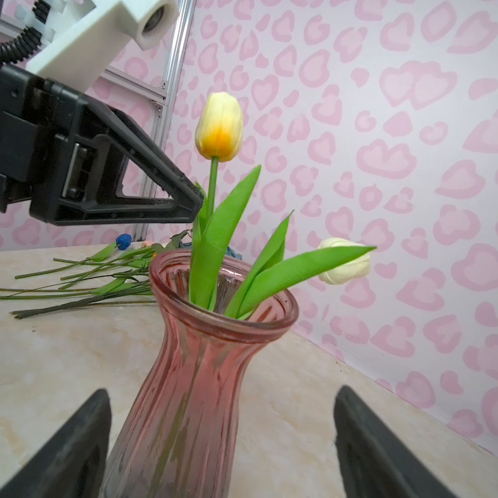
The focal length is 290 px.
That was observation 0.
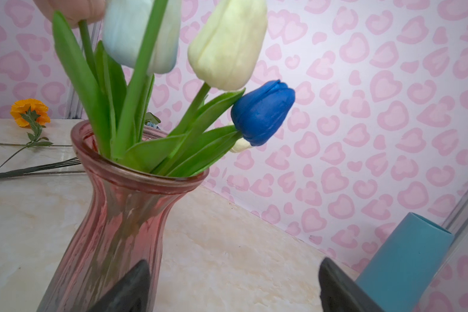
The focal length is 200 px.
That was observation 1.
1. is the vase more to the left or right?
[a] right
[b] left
a
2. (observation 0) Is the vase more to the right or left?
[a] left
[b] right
a
